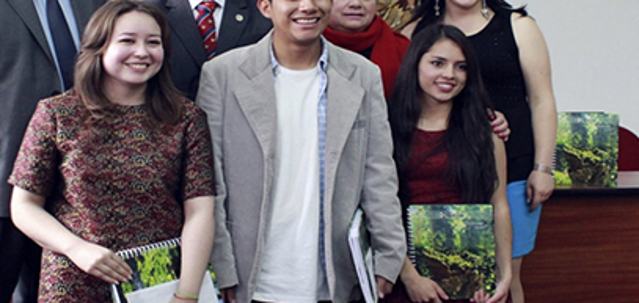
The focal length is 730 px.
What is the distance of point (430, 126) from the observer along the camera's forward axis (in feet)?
7.13

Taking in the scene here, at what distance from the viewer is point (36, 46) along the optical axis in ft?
6.15

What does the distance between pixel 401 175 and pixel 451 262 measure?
11.0 inches

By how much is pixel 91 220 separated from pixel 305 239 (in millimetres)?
522

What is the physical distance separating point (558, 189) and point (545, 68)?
2.16 feet

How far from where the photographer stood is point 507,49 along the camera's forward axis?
240cm

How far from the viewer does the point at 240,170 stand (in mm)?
1802

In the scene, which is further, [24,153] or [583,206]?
[583,206]

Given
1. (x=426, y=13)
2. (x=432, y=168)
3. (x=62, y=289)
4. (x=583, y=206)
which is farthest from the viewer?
(x=583, y=206)

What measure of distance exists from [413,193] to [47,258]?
1.02 m

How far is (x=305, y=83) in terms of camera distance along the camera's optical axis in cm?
189

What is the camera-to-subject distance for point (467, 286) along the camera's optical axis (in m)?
2.08

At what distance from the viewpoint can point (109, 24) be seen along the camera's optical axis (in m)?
1.68

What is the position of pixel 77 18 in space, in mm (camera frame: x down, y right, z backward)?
(-381, -690, -2016)

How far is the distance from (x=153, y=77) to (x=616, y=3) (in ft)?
13.3

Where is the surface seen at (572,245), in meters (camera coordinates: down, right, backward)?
(0.37, 0.99, -2.99)

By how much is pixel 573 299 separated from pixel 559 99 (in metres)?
2.19

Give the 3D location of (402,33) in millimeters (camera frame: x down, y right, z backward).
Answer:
(-435, 305, -2698)

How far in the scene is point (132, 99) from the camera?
171 centimetres

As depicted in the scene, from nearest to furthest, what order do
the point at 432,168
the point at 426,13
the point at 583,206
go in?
1. the point at 432,168
2. the point at 426,13
3. the point at 583,206

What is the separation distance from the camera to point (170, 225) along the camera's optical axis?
1687 millimetres

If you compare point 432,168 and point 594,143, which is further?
point 594,143
